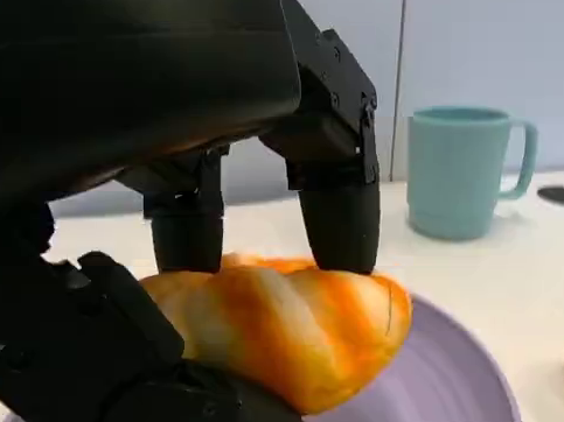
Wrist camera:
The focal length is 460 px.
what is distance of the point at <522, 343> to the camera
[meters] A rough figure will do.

Measured from the camera, the point at <522, 343> is 0.24 m away.

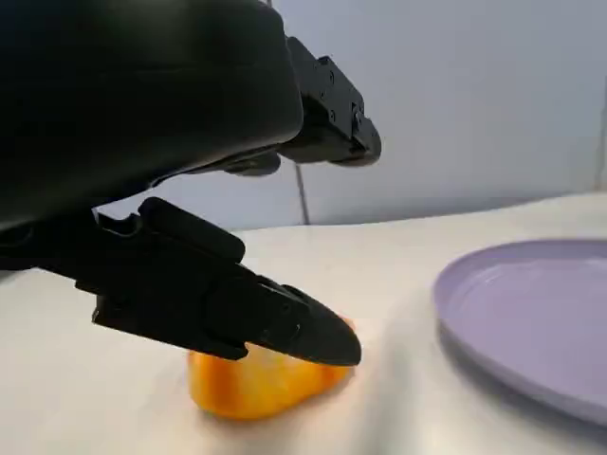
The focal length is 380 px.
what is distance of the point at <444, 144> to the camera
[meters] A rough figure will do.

Measured from the camera, the point at <444, 144> is 0.49 m away.

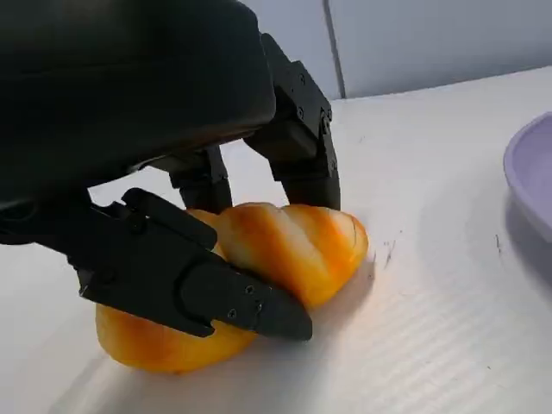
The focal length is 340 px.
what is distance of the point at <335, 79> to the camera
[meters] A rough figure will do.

Measured from the camera, the point at <335, 79> is 0.45 m away.

